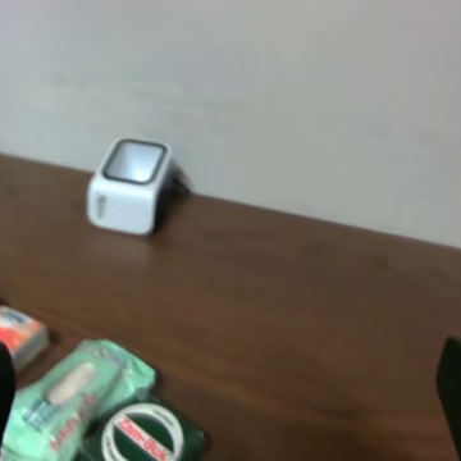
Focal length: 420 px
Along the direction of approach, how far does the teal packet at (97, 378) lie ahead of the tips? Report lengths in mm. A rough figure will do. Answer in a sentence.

Moving straight along its axis, the tool tip reaches the level of the teal packet at (97, 378) after 168 mm.

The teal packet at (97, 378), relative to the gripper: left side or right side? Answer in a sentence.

The teal packet at (97, 378) lies to the gripper's left.

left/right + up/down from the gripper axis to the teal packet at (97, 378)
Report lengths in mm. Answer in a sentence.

The alignment correction needed for the teal packet at (97, 378) in gripper coordinates is 95 mm to the left and 164 mm down.

